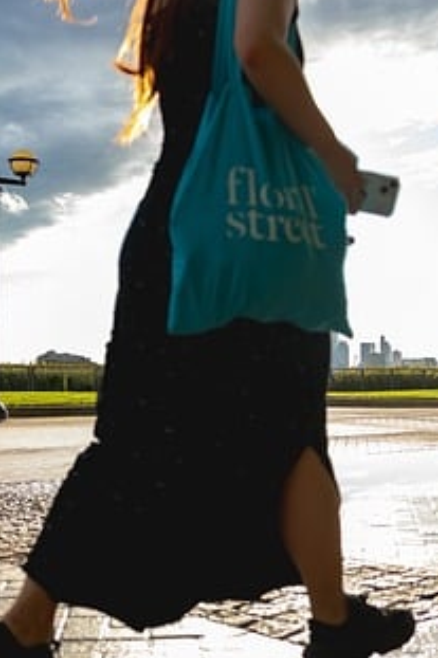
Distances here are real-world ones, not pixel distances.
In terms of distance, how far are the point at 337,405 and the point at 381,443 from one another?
38.2ft

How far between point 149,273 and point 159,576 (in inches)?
26.1

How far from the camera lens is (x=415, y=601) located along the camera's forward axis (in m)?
3.58

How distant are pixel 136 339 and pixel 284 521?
545mm

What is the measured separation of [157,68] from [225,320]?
69 centimetres

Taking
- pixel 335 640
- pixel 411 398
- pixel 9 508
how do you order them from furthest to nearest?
pixel 411 398 > pixel 9 508 > pixel 335 640

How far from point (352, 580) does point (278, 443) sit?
5.73 ft

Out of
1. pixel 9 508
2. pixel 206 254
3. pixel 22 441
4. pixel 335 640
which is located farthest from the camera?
pixel 22 441

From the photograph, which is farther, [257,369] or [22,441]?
[22,441]

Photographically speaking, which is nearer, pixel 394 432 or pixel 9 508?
pixel 9 508

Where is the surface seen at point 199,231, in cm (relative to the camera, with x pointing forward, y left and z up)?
(219, 4, 20)

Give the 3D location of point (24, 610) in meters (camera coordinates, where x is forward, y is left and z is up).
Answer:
(2.32, 0.43, -0.62)

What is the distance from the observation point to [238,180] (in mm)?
2198

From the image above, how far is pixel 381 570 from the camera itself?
4.17 meters

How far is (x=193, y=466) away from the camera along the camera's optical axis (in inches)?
91.3

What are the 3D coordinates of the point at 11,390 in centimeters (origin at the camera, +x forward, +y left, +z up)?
(3385, 663, -196)

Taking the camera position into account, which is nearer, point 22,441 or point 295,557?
point 295,557

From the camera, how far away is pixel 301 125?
88.7 inches

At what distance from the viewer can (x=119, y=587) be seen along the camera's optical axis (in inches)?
90.0

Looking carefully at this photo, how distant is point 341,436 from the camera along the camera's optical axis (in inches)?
496

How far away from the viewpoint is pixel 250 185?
2200 mm

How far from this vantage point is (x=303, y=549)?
248 cm

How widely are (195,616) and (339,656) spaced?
2.51 ft
